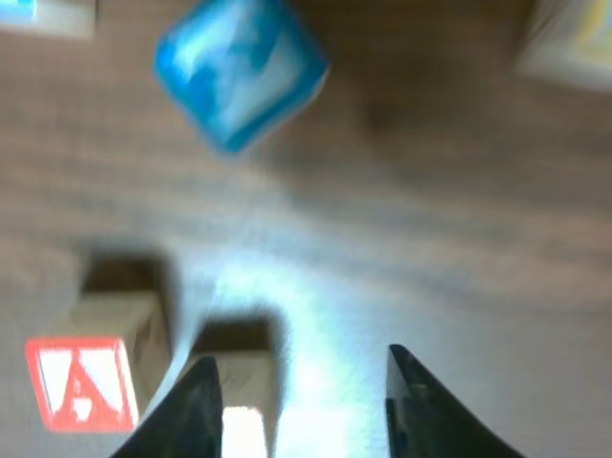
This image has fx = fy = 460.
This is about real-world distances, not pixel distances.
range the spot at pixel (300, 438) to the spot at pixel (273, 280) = 62mm
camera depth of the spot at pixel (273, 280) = 149mm
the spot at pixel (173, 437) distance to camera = 61mm
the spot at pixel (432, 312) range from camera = 150mm
